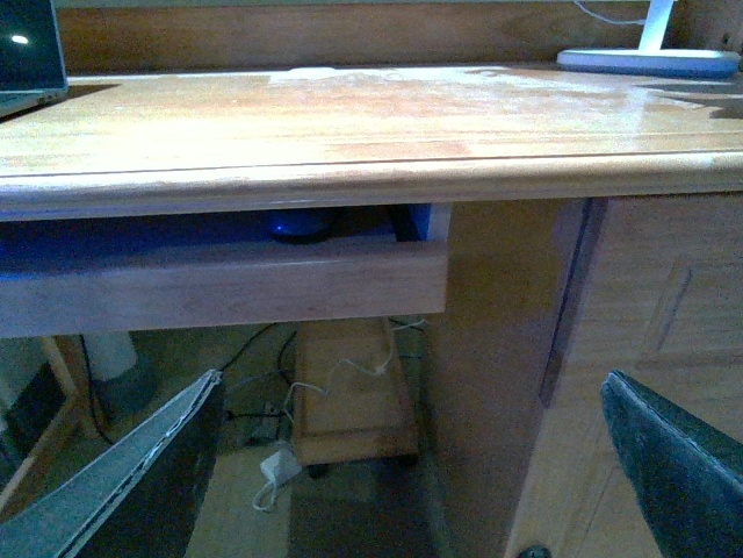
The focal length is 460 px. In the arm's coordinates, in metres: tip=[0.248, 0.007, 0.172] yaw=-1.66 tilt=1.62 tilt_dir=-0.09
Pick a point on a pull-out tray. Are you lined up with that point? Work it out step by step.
Pull-out tray: at (219, 285)
Spot straight below the gripper: (407, 427)
Offset right in the picture ≈ -0.104 m
Offset up in the picture ≈ 0.173 m
Picture right, in the arm's axes = (cos(yaw), sin(yaw)) = (cos(-1.66), sin(-1.66)) = (-0.089, -0.996)
Picture up, in the arm's axes = (-sin(yaw), cos(yaw)) = (0.996, -0.089)
Move = offset right · picture right + offset up · picture up = -0.104 · (-0.089, -0.996) + 0.173 · (0.996, -0.089) = (0.182, 0.088) m
New position = tip + move = (0.248, 0.007) + (0.182, 0.088) = (0.430, 0.095) m
Distance to move = √(0.182² + 0.088²) = 0.202 m
Lined up (within 0.02 m)? 0.202 ≥ 0.02, so no
